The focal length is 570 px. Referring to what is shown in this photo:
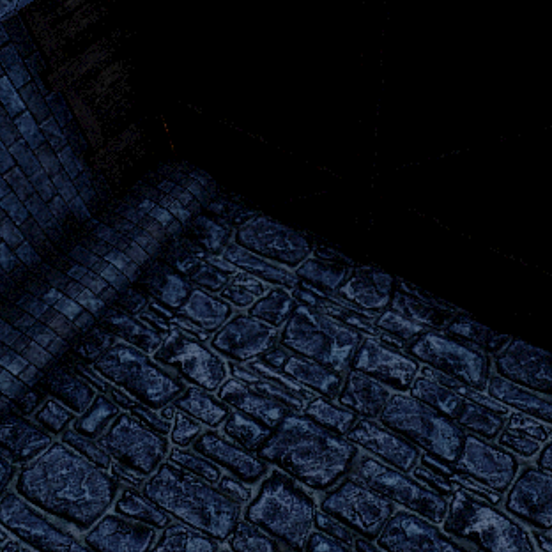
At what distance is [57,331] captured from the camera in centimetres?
653

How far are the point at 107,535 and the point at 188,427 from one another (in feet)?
3.84

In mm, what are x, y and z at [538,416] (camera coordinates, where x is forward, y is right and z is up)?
(5665, 2792, -1495)

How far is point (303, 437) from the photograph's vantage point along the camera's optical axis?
586 centimetres

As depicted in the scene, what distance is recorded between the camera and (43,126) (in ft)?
19.8

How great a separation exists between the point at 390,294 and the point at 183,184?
2.97 meters

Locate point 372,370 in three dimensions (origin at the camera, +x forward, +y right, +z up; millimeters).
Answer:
(6152, 1089, -1043)

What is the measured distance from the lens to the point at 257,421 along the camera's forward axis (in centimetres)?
601

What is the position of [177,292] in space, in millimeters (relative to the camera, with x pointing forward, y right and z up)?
(6946, -1103, -198)

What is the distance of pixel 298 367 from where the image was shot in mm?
6278

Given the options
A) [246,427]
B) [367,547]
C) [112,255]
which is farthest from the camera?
[112,255]

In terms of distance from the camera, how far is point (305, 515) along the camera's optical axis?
5.47 m

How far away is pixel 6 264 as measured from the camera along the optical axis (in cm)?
652

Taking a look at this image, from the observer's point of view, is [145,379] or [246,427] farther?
[145,379]

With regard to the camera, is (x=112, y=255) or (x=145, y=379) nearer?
(x=145, y=379)

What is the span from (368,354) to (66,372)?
3.28 m

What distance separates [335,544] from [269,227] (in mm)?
3777

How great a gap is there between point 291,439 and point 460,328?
2276 millimetres

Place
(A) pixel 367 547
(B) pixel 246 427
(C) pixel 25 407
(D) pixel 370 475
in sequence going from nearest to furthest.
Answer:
1. (A) pixel 367 547
2. (D) pixel 370 475
3. (B) pixel 246 427
4. (C) pixel 25 407

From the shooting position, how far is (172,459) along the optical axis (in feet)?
19.4

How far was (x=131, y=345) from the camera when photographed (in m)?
6.64

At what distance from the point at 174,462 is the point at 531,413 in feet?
12.2

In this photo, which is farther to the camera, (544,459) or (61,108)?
(61,108)
